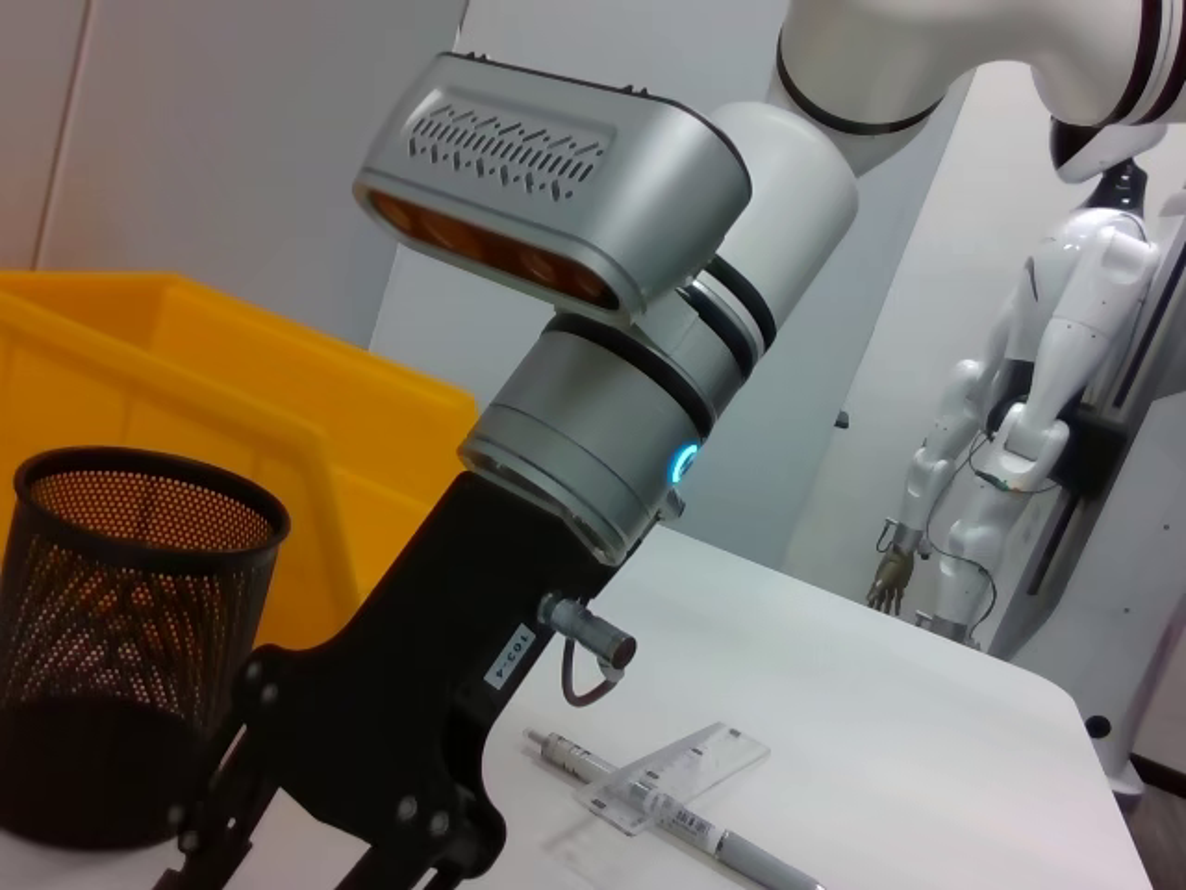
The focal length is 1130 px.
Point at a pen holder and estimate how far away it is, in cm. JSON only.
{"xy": [130, 631], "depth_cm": 33.4}
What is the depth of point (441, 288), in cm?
93.3
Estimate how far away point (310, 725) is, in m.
0.275
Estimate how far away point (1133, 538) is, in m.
1.989
